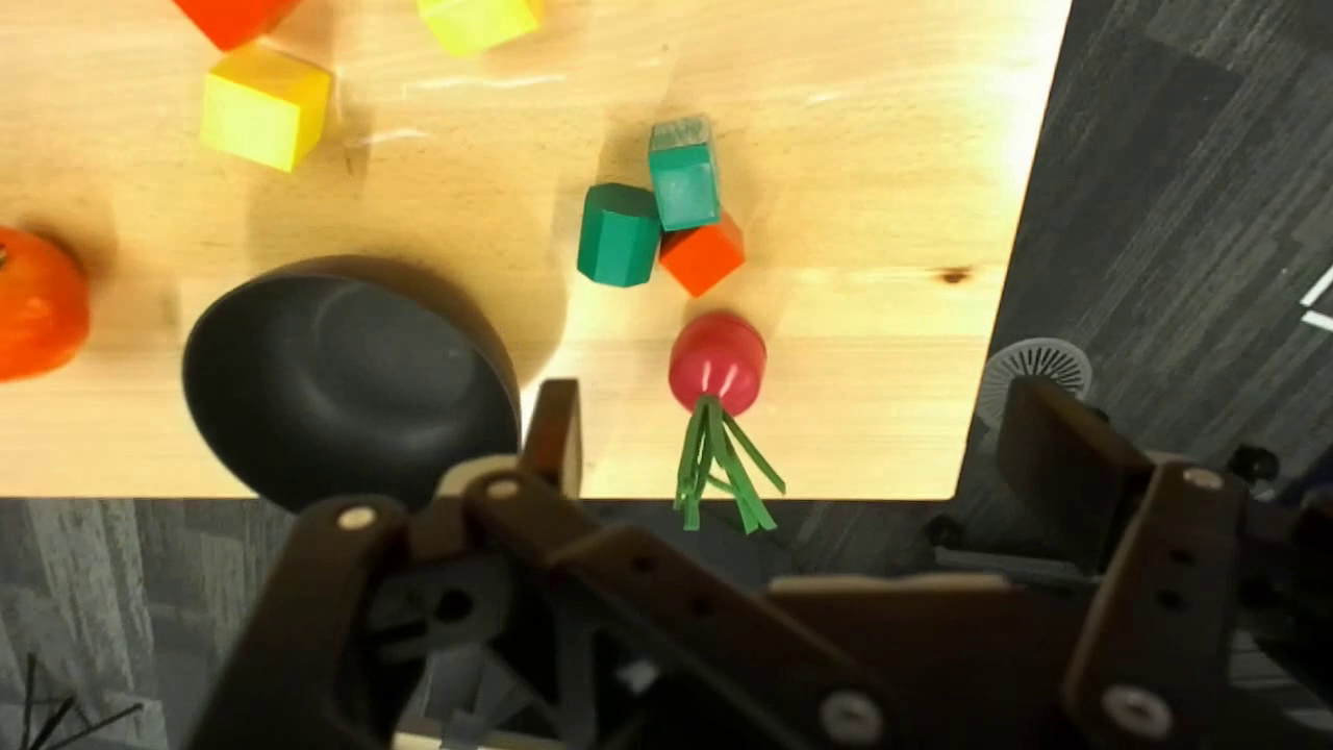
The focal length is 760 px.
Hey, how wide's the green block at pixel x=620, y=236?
4.1cm
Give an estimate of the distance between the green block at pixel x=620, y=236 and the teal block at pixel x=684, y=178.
4.7cm
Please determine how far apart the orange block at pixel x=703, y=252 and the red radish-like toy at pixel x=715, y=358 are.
5.8cm
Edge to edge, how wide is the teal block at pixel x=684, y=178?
3.1cm
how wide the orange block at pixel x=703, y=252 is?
4.2cm
